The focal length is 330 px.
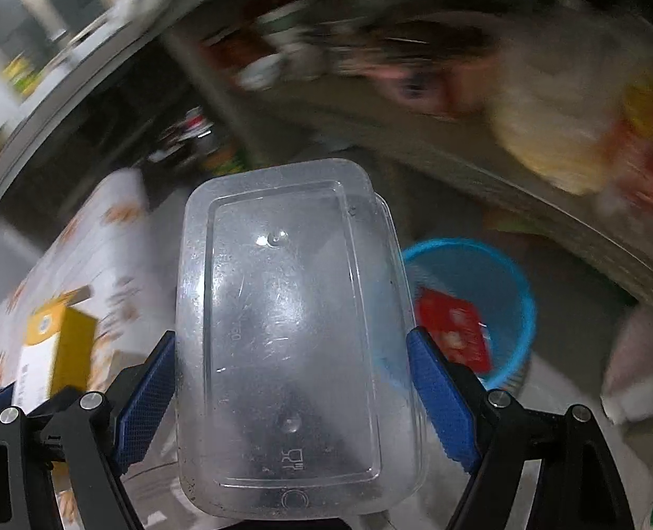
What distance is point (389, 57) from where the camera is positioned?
1.247ft

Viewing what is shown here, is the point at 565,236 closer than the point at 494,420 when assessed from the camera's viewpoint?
No

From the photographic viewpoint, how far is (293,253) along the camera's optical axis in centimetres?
12.2

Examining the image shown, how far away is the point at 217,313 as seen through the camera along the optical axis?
11.6cm

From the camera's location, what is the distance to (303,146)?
3.756ft

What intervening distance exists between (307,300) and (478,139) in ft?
1.21

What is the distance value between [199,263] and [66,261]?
0.54m

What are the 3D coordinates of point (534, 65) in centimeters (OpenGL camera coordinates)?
(22.4, 19.9, -23.5)

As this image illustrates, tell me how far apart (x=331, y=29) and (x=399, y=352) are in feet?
1.79

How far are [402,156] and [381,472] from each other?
0.45 m

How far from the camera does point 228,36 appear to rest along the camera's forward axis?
75.1cm

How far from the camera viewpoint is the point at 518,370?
51.3 centimetres

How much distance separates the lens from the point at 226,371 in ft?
0.36

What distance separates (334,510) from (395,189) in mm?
600

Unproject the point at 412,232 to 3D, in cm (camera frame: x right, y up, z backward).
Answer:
(19.9, 7.4, -73.0)

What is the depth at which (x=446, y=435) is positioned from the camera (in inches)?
3.10

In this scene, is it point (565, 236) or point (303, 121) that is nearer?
point (565, 236)

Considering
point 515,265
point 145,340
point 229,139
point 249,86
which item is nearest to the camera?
point 145,340

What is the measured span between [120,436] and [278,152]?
1139 mm

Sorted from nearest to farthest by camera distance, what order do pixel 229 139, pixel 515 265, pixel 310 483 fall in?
pixel 310 483, pixel 515 265, pixel 229 139

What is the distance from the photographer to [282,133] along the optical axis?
1065 millimetres

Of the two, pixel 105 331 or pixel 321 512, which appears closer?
pixel 321 512

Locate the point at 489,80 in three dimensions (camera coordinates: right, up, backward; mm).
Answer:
(205, 219, -311)
